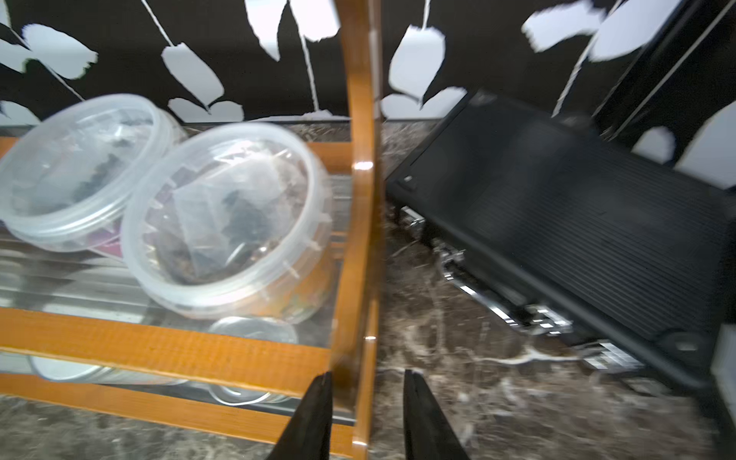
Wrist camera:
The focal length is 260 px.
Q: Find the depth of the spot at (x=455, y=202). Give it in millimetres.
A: About 266 mm
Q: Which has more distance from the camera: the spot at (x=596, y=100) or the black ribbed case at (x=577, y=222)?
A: The spot at (x=596, y=100)
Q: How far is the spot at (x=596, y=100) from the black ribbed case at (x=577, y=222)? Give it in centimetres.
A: About 26.8 cm
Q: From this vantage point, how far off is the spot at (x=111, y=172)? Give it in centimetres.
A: About 10.8 cm
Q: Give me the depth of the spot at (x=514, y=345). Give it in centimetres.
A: About 25.5 cm
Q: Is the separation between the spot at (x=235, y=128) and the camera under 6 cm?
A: No
